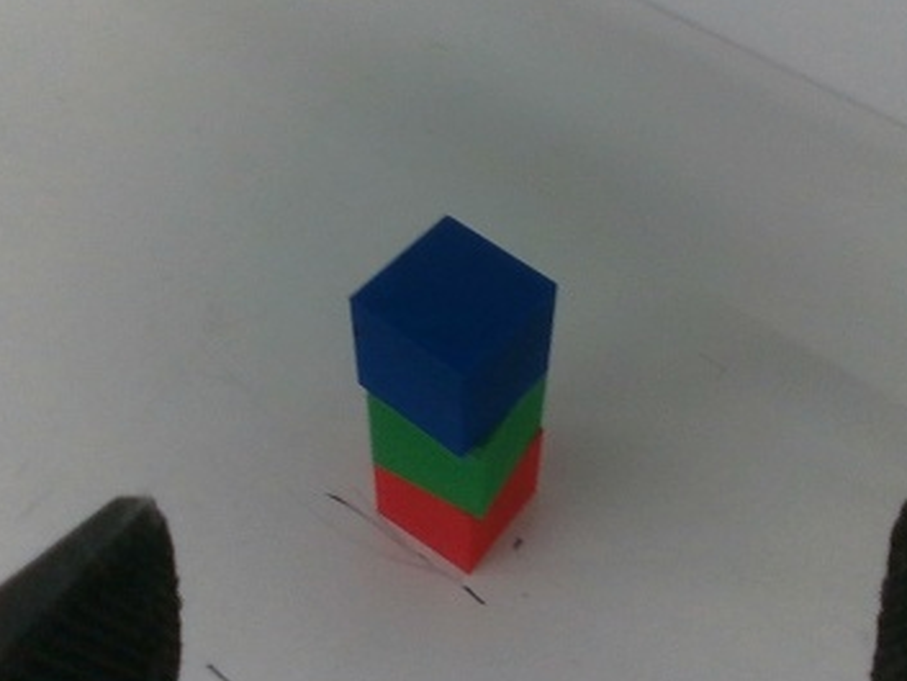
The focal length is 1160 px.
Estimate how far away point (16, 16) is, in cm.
70.4
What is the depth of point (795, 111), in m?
0.67
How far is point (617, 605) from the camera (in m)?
0.47
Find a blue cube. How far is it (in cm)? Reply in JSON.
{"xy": [453, 309], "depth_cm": 38.1}
